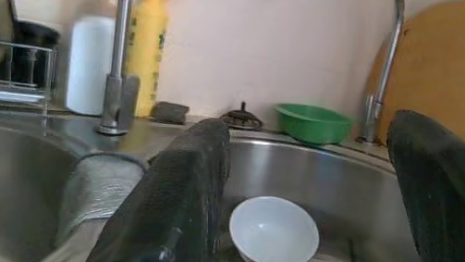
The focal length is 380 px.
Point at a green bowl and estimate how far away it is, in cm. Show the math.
Position in the image: (317, 125)
Edge pixels: (278, 116), (347, 133)
Size in pixels = √((347 − 278)² + (133 − 116)²) = 71 px
Actual size ≈ 12.2 cm
Distance from the camera = focal length × actual size ÷ size in pixels = 380 × 12.2 ÷ 71 = 65.3 cm
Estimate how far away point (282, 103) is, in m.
0.719
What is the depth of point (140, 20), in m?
0.540
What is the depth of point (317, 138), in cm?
61.5
